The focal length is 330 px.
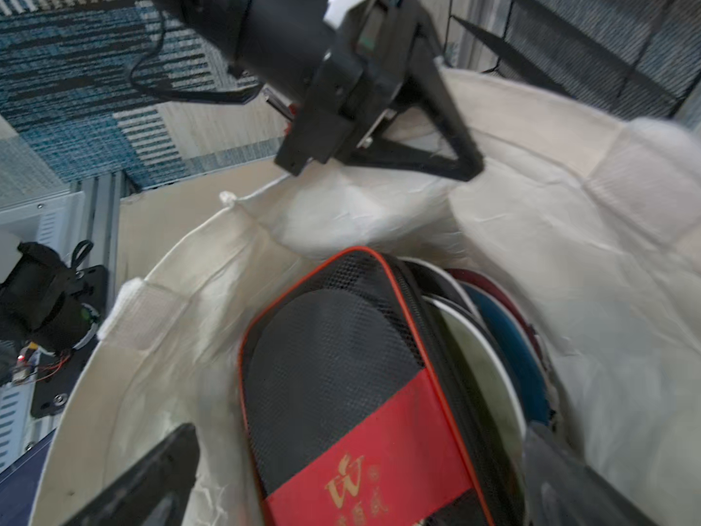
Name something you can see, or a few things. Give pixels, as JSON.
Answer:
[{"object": "cream-white canvas bag", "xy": [656, 328]}, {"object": "black oblong mesh case", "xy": [333, 347]}]

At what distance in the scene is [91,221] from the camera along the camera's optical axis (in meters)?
0.58

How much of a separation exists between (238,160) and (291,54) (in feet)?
2.03

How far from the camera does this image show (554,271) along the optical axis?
7.80 inches

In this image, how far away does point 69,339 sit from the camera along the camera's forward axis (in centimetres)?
42.9

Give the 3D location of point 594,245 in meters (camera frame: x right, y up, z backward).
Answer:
(0.127, 0.009, -0.165)

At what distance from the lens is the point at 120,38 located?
0.51m

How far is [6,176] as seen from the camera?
1.936ft

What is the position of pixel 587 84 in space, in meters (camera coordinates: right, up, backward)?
(0.349, 0.245, -0.471)

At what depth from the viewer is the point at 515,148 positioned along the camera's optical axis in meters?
0.16

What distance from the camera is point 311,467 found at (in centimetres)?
24.4

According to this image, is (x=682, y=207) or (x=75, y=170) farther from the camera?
(x=75, y=170)

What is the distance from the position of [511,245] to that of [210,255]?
0.655 ft

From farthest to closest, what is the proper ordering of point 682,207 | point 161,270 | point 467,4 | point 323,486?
point 467,4
point 323,486
point 161,270
point 682,207

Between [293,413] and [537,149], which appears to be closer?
[537,149]

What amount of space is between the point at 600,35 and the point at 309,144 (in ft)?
1.74

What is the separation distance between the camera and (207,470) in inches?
10.03

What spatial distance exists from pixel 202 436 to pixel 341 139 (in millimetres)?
249
